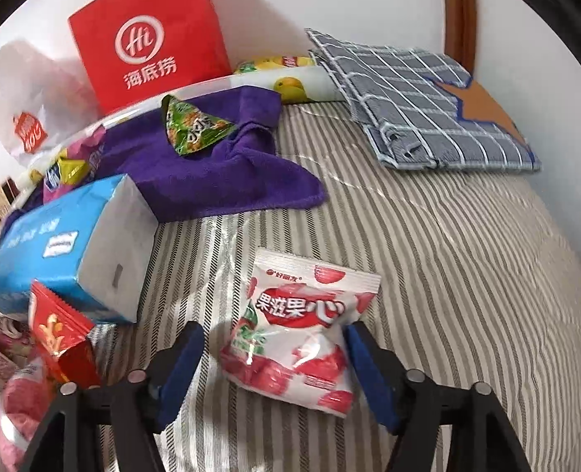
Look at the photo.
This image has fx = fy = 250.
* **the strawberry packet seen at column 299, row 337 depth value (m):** 0.099
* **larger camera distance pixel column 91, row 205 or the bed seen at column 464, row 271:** bed seen at column 464, row 271
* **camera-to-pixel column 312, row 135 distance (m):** 0.259
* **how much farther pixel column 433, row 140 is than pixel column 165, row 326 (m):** 0.066
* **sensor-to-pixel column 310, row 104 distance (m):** 0.326
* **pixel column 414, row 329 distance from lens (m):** 0.116
